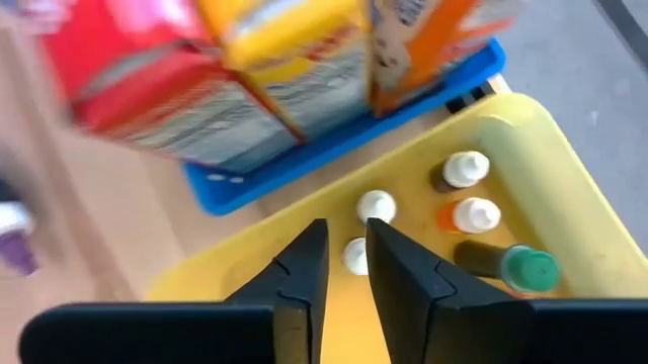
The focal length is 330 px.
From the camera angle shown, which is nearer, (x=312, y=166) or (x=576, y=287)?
(x=312, y=166)

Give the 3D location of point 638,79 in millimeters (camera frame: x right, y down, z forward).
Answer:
(1064, -340, 1091)

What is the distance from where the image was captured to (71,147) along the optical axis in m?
0.200

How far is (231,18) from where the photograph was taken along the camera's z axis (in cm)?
7.6

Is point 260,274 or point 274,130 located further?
point 274,130

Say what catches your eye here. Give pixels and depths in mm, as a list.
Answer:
- yellow bin (567,172): 136 mm

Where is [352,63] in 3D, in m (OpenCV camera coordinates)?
(0.011, -0.040, 0.112)

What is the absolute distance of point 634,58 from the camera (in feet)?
3.619

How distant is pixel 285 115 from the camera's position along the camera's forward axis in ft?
0.430

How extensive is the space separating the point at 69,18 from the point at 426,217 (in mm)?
179

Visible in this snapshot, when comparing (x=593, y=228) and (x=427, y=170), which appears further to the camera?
(x=427, y=170)

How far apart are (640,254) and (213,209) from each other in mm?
172

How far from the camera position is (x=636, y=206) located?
3.361 feet

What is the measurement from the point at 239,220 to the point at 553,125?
0.163 m

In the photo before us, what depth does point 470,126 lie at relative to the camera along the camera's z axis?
0.518 ft

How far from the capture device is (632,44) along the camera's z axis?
1111mm

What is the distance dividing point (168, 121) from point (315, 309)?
65mm

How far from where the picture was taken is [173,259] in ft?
0.626
